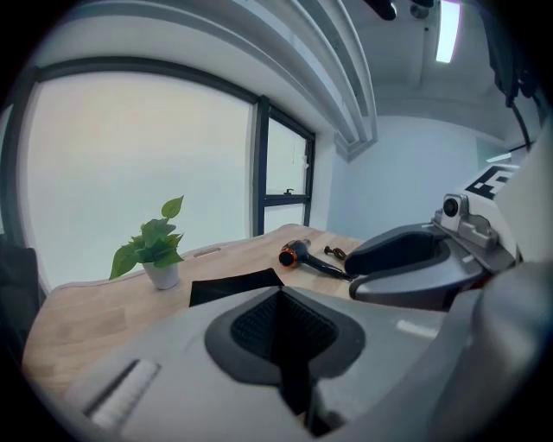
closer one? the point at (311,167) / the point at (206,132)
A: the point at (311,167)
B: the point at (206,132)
B
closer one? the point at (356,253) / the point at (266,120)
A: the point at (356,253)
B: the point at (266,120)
A
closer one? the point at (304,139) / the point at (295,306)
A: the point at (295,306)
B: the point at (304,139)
A
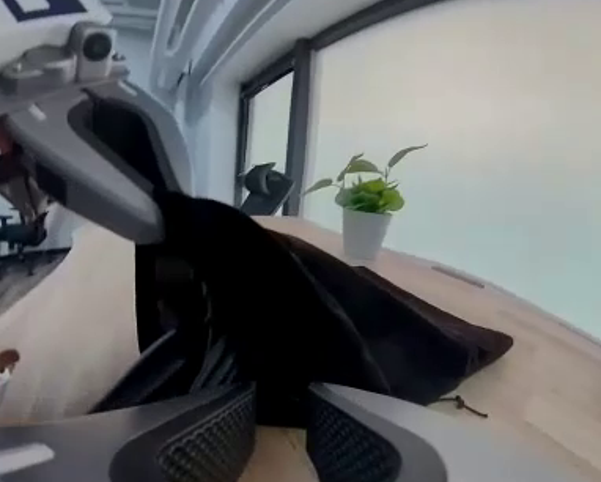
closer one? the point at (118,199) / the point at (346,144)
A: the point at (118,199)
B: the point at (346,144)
A
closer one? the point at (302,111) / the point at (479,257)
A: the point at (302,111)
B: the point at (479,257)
B
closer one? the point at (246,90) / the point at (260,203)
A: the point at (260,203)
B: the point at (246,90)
A
